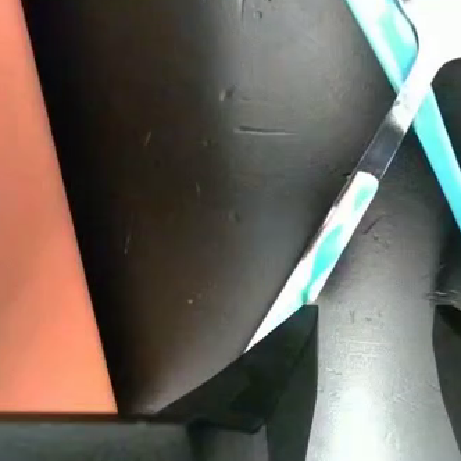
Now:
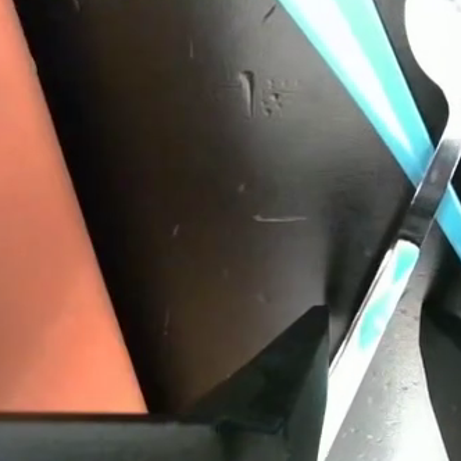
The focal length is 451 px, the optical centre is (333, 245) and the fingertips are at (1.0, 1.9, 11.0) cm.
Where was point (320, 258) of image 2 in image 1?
[295, 176]
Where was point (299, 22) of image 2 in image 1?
out of view
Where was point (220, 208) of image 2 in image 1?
[197, 117]
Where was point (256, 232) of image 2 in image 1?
[233, 145]
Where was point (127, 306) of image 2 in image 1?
[90, 235]
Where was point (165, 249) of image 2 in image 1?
[135, 150]
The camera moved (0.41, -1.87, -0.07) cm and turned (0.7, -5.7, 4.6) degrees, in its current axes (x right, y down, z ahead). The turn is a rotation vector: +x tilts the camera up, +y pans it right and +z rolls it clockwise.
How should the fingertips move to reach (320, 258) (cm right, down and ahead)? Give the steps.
In image 1: (295, 176)
Lens distortion: small
Corrected for the turn = (295, 176) rotated by (-0.7, 5.7, -4.6) degrees = (335, 183)
Disparity in y = 183 - 258 = -75 px
Pixels from centre = 183 - 245 = -62 px
Depth = (focal length * move down - pixels from centre * move ahead) / disparity = (451 * (-1.87) - (-62) * (-0.07)) / (-75) = (-843.37 - 4.34) / (-75) = -847.71 / (-75) = 11.3 cm
Right of the camera = (x - centre x) * depth / focal length = (320 - 333) * 11.3 / 451 = -0.3 cm
Down from the camera = (y - centre y) * depth / focal length = (258 - 245) * 11.3 / 451 = 0.3 cm
Offset = (right, down, depth) - fingertips = (-0.3, 0.3, 11.3) - (1.0, 1.9, 11.0) = (-1.3, -1.6, 0.3) cm
Is that point where the fingertips would close? maybe
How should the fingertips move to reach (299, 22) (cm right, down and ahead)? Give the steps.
In image 1: out of view, so can't triangulate
Depth by eye ~ 9.3 cm
Right of the camera = (x - centre x) * depth / focal length = (299 - 333) * 9.3 / 451 = -0.7 cm
Down from the camera = (y - centre y) * depth / focal length = (22 - 245) * 9.3 / 451 = -4.6 cm
Offset = (right, down, depth) - fingertips = (-0.7, -4.6, 9.3) - (1.0, 1.9, 11.0) = (-1.7, -6.5, -1.7) cm
Is that point where the fingertips would close? no
